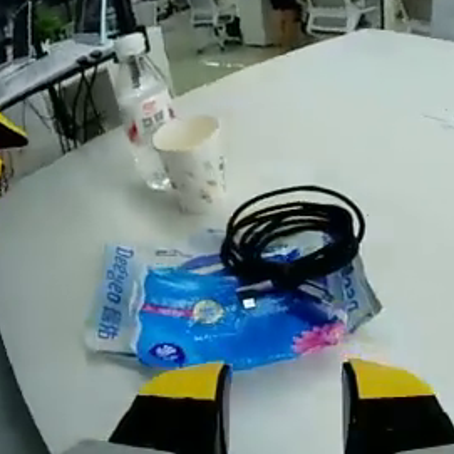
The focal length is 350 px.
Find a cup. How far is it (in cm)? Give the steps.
Position in the image: (198, 161)
Edge pixels: (167, 169), (223, 160)
Size in pixels = √((223 − 167)² + (169 − 160)²) = 57 px
True size ≈ 5.2 cm
Depth = focal length × true size / size in pixels = 350 × 5.2 / 57 = 31.9 cm
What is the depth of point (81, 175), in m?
0.45
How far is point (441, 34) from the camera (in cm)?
97.2
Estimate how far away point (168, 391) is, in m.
0.08
